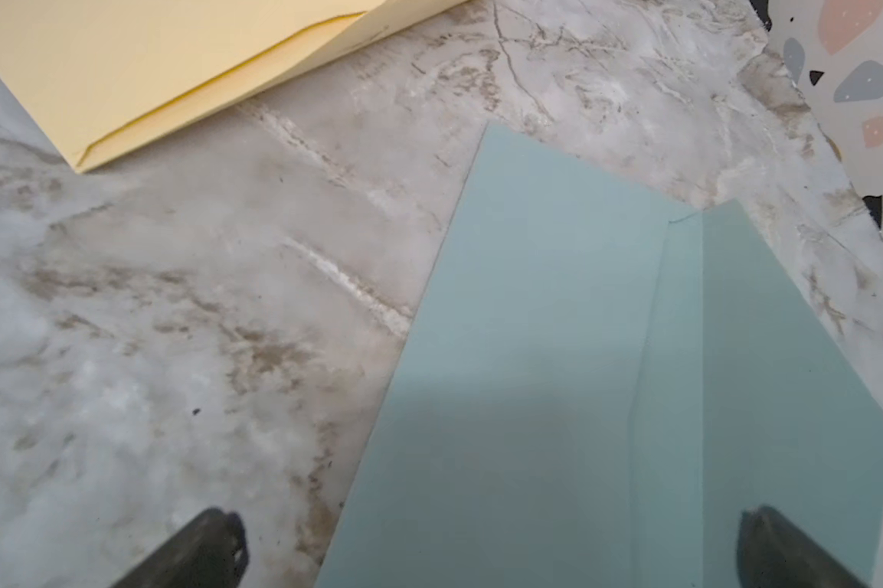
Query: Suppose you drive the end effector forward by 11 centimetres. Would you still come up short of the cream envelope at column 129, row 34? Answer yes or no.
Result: Yes.
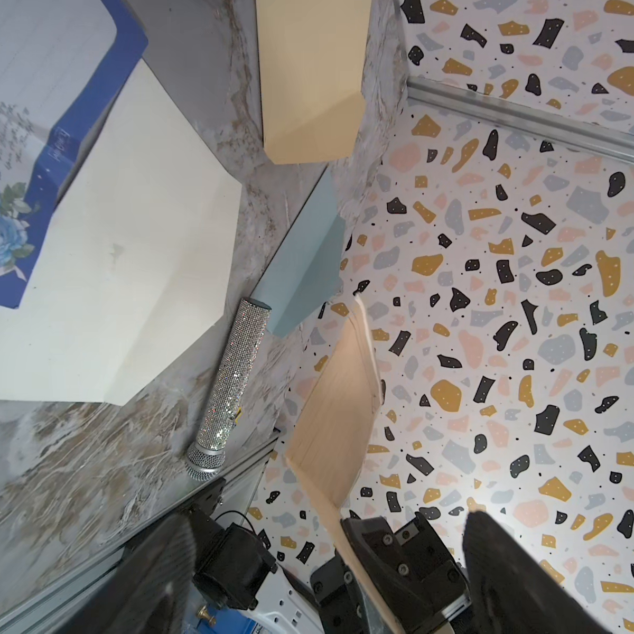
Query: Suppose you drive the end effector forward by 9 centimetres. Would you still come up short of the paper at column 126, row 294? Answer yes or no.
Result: Yes.
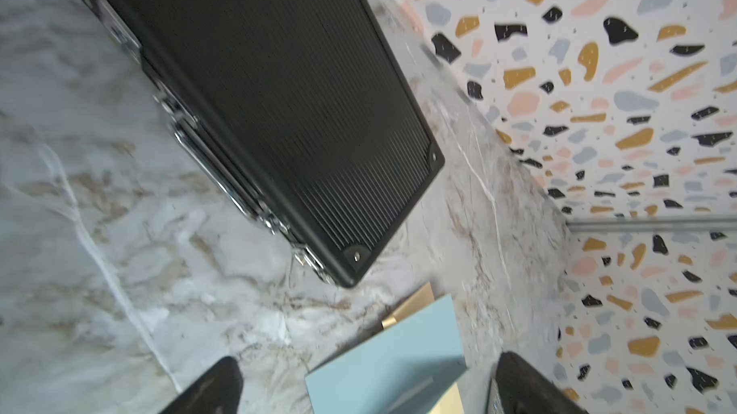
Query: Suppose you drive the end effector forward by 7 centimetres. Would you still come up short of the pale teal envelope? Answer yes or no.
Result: Yes.
